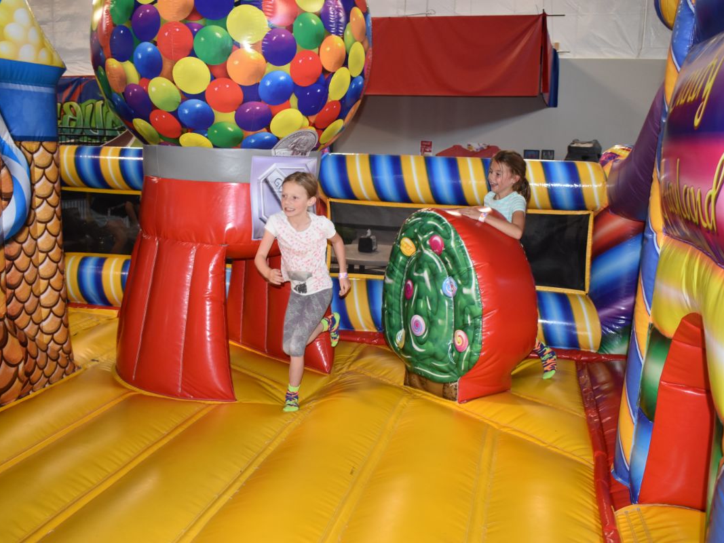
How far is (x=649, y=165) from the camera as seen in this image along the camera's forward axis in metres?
2.27

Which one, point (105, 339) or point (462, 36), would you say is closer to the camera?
point (105, 339)

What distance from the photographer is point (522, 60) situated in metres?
5.33

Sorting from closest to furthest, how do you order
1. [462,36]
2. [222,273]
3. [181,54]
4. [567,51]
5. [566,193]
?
[181,54], [222,273], [566,193], [462,36], [567,51]

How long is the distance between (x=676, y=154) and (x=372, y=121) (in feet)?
21.3

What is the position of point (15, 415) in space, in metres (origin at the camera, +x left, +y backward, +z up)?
(1.13, -2.20, -0.47)

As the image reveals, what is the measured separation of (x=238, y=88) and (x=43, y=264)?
1.06m

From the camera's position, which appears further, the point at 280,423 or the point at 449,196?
the point at 449,196

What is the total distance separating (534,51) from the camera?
17.3 feet

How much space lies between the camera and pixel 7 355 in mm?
2237

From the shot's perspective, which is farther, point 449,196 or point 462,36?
point 462,36

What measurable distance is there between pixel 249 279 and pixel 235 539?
58.0 inches

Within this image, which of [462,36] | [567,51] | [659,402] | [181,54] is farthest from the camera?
[567,51]

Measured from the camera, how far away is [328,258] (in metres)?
3.27

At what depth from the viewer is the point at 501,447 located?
6.92ft

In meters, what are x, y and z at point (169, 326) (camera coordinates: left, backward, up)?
(0.69, -2.42, -0.20)

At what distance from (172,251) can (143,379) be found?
480 mm

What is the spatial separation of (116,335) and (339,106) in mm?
1455

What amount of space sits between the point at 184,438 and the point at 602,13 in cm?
643

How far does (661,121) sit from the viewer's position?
1.94m

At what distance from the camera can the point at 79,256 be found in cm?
355

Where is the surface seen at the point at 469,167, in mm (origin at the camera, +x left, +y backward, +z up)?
(-475, -3010, 459)

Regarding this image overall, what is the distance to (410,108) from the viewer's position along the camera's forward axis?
25.0ft
